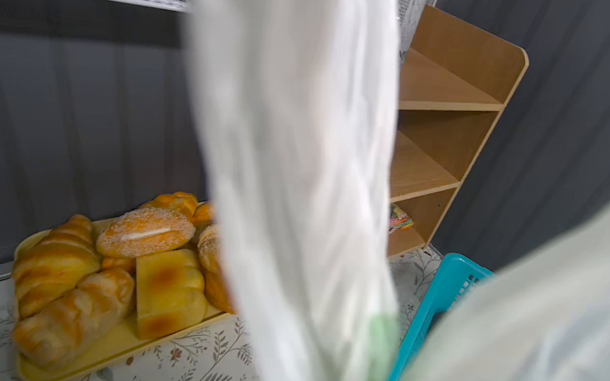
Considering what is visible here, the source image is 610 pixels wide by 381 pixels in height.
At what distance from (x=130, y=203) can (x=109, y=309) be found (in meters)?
0.190

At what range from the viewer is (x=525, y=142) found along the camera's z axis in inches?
21.55

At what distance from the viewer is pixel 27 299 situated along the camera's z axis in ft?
1.396

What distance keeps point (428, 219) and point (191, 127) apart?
47.2 centimetres

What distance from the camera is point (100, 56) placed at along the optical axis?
16.88 inches

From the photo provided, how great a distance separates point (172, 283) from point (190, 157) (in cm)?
21.0

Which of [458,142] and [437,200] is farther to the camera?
[437,200]

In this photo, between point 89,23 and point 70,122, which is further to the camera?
point 70,122

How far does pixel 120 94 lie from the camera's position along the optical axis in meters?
0.464

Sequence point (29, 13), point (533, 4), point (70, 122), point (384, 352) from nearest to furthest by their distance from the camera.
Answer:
point (384, 352), point (29, 13), point (70, 122), point (533, 4)

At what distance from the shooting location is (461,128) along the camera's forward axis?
55.3 centimetres

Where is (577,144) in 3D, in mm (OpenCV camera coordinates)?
(460, -72, 481)

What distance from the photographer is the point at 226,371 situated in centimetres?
42.9

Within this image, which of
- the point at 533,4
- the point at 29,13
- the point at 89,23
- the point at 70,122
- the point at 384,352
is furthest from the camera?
the point at 533,4

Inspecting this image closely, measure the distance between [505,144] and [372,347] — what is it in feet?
2.018

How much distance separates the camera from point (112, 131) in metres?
0.489

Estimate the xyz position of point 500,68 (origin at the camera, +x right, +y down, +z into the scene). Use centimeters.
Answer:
(31.9, -18.6, 48.1)

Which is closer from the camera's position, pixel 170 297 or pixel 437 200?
pixel 170 297

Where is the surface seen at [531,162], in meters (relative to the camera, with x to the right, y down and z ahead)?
(0.420, -0.049, 0.544)

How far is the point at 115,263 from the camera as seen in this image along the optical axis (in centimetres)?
47.9

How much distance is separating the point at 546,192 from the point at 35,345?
74.1cm

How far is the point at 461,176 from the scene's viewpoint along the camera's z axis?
0.568 m

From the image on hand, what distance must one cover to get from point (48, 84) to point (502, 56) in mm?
614
